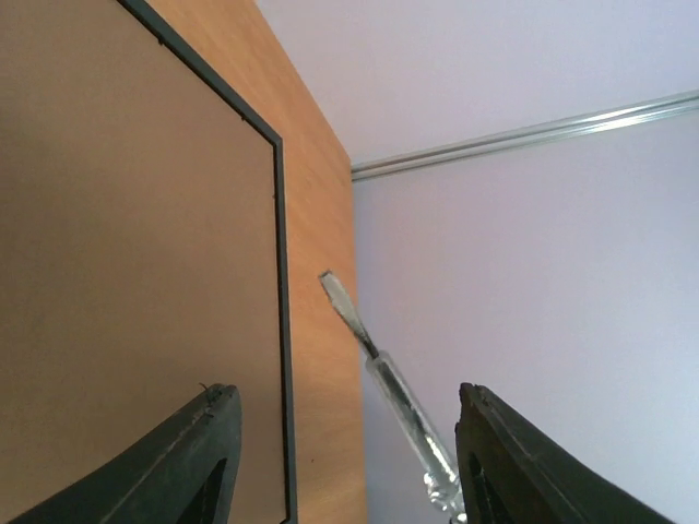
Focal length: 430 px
1. Which one is more in the foreground, the spot at column 205, row 173 or the spot at column 519, row 344? Return JSON.
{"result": "spot at column 205, row 173"}
2. What's the camera's distance to the spot at column 558, row 345 in centimeters? Roughly is fine. Return JSON.
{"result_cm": 71}
3. Estimate how far from the lens the spot at column 289, row 338 is. Measure in centimeters. Roughly is fine. Return JSON.
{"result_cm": 47}
4. the depth at the spot at column 622, row 265 in centimeters? Roughly is fine. Return JSON.
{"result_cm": 72}
5. Taking 42 centimeters as the threshold, is the spot at column 474, row 202 beyond it from the camera? Return JSON.
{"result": true}
6. how far away is the spot at column 196, row 469 from the camera in this shot
Measure in centimeters. Roughly is fine. Return JSON.
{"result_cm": 7}
